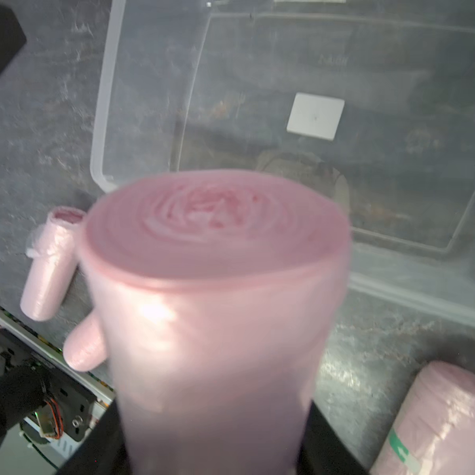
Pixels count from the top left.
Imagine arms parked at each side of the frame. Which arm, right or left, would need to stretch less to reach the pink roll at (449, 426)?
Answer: Right.
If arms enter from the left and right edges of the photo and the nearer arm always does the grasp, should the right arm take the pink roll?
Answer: Yes.
